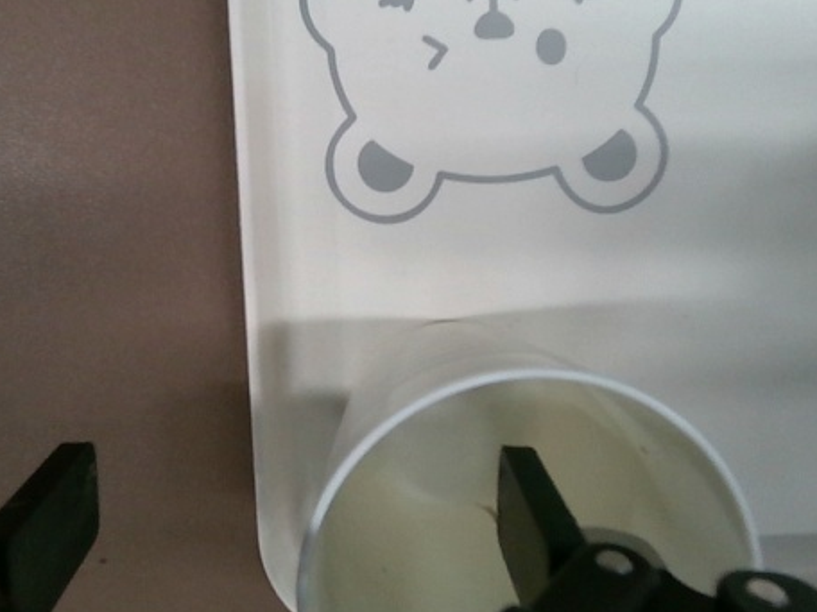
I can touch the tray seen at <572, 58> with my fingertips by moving 0.074 metres to the right, 0.105 metres up and 0.035 metres forward.
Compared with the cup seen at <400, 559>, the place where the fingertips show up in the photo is higher.
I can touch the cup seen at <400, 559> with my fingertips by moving 0.026 metres to the right, 0.027 metres down and 0.014 metres forward.
